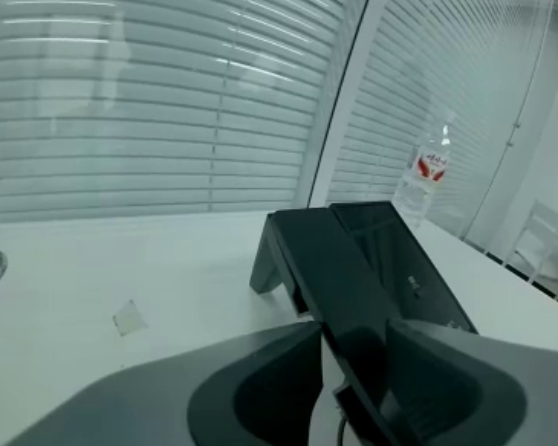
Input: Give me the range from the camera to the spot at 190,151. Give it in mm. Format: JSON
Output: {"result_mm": 314}
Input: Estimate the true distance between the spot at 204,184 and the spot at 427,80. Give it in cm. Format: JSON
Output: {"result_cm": 50.2}
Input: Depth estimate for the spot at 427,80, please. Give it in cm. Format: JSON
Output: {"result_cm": 38.4}
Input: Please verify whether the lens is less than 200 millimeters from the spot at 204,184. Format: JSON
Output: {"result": false}
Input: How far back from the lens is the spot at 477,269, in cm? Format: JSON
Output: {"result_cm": 29.6}
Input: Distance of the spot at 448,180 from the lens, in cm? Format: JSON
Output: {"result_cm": 63.0}
